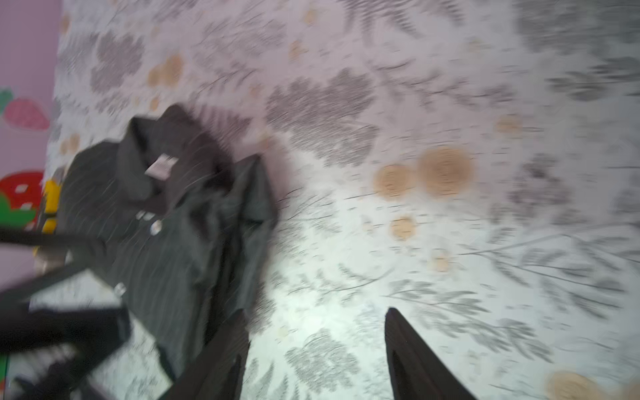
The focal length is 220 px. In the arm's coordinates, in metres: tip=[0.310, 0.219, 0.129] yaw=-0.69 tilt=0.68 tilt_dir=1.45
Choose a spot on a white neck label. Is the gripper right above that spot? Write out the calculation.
White neck label: pixel (161, 166)
Where the gripper would land: (366, 265)
Error right in the image ≈ -0.203 m
Error up in the image ≈ 0.093 m
Image right, in the arm's axes = (cos(yaw), sin(yaw)) = (cos(-0.69), sin(-0.69)) = (0.771, -0.637)
Image up, in the arm's axes = (-sin(yaw), cos(yaw)) = (0.637, 0.771)
Move = error right × image right + error up × image up = -0.203 × (0.771, -0.637) + 0.093 × (0.637, 0.771) = (-0.097, 0.201) m
New position = tip + move = (0.310, 0.219) + (-0.097, 0.201) = (0.213, 0.420) m
Distance to move = √((-0.097)² + 0.201²) = 0.223 m
Lined up (within 0.02 m)? 0.223 ≥ 0.02, so no
